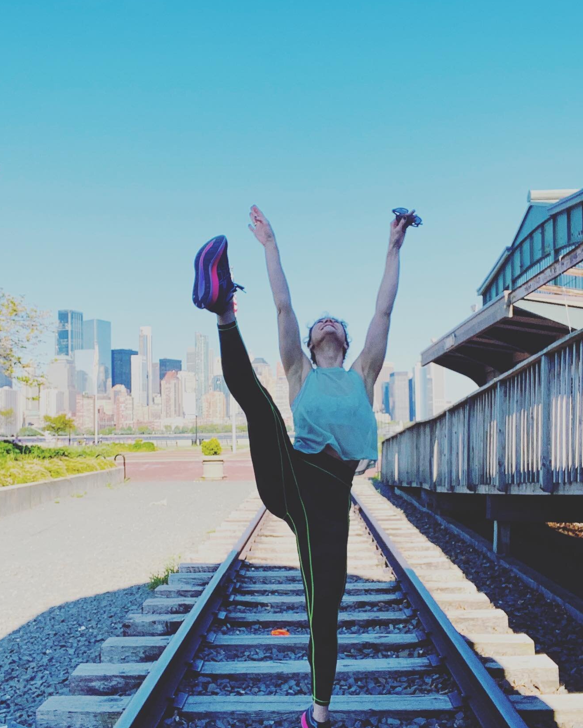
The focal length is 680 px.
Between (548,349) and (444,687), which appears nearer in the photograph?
(444,687)

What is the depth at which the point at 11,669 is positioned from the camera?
15.3ft

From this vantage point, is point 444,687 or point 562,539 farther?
point 562,539

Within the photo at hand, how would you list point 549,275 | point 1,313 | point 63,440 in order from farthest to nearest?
point 63,440, point 1,313, point 549,275

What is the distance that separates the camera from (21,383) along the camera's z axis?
19534 mm

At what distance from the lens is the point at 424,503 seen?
43.8ft

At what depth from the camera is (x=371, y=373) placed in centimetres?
263

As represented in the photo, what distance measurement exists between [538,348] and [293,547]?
5.86 meters

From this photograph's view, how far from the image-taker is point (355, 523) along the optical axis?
32.1 ft

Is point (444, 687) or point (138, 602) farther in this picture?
point (138, 602)

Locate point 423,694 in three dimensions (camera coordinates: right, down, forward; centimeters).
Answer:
(68, 170, 347)

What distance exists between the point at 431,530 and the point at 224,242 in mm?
9320

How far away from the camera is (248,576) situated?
20.7 feet

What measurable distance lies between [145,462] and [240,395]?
32.9 metres

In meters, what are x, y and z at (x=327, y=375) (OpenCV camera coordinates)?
(0.13, 0.04, 2.51)

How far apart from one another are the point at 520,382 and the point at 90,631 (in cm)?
467

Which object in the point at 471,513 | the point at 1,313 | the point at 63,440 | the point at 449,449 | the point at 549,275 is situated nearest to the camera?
the point at 549,275

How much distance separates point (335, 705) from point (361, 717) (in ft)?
0.46

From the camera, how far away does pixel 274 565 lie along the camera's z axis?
691 centimetres

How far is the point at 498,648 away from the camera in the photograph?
158 inches

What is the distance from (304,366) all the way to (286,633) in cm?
279

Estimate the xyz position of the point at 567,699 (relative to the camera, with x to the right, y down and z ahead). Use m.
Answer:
(1.32, 1.61, 3.23)

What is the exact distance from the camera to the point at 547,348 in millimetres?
5991
